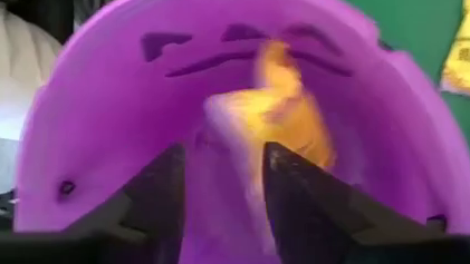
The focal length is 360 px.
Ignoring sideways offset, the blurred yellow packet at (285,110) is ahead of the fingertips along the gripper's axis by 1.1 inches.
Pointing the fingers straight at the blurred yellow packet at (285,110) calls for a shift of 0.9 inches right and 0.2 inches up.
